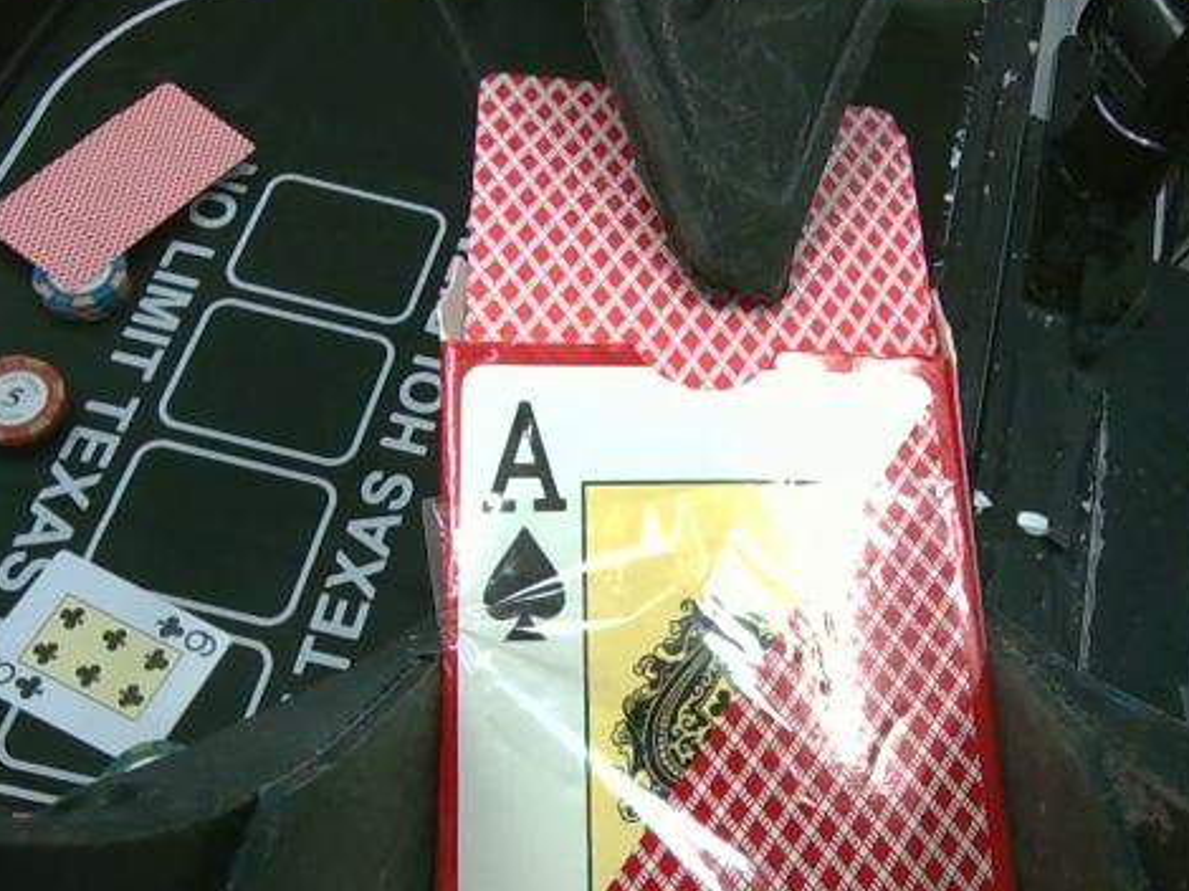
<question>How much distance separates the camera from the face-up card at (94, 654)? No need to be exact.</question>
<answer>approx. 16in</answer>
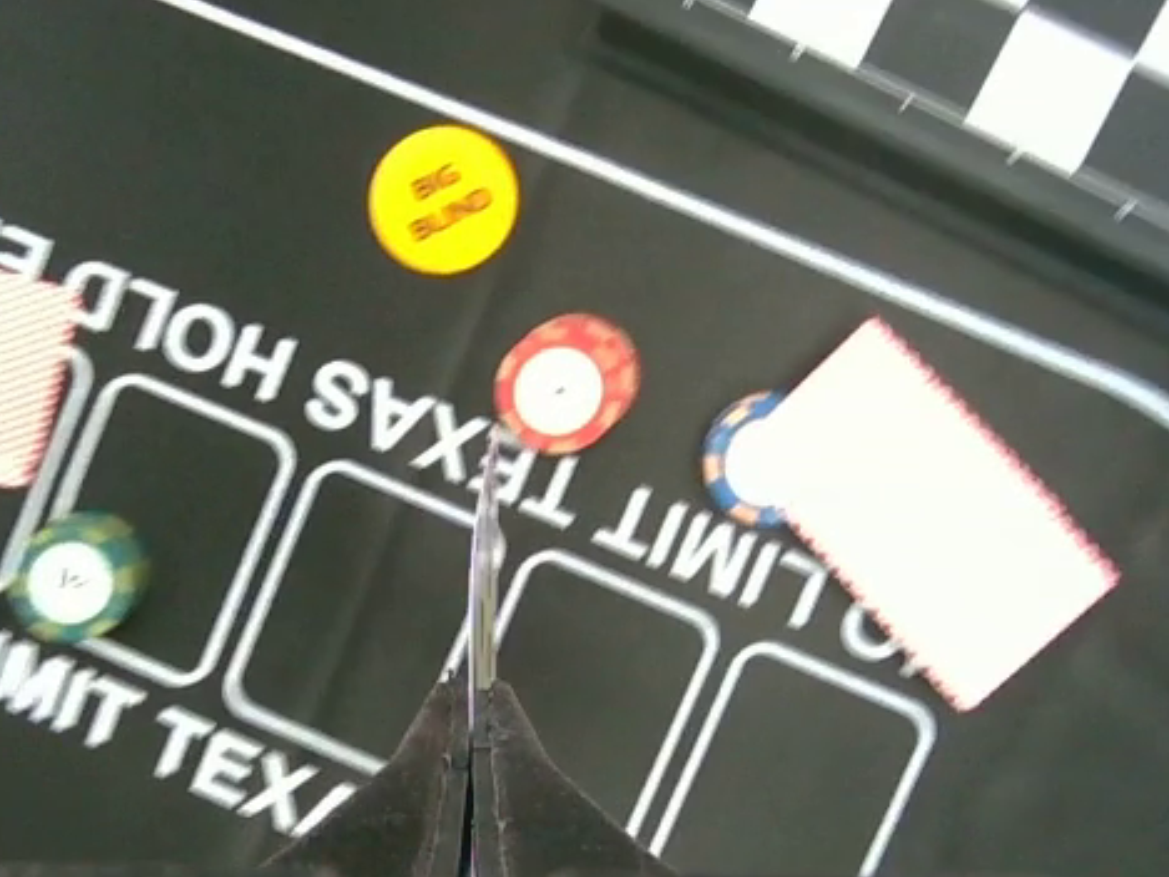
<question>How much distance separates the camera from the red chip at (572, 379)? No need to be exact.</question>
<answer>approx. 12in</answer>
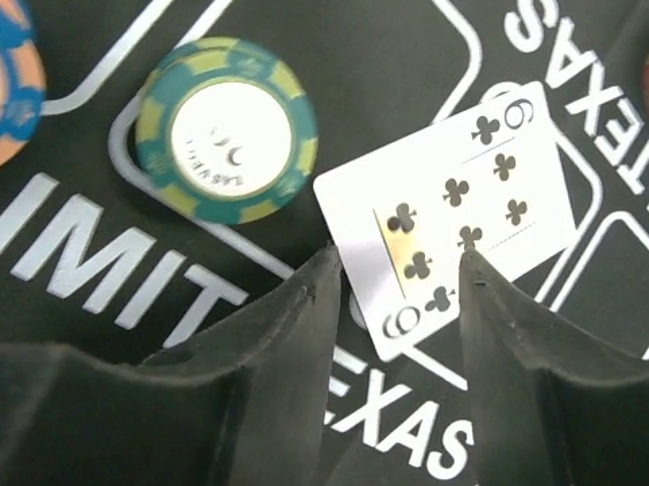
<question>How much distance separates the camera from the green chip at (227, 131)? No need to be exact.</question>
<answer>approx. 5in</answer>
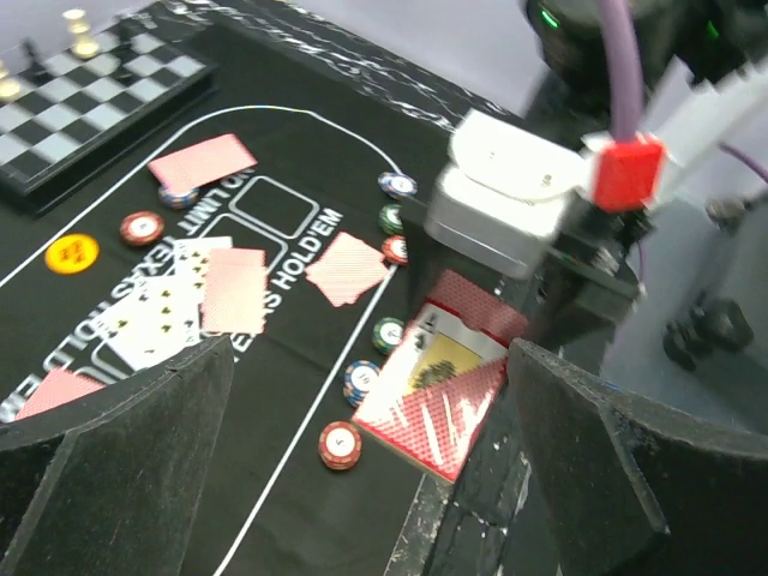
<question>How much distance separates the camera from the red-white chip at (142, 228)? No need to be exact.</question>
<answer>approx. 21in</answer>
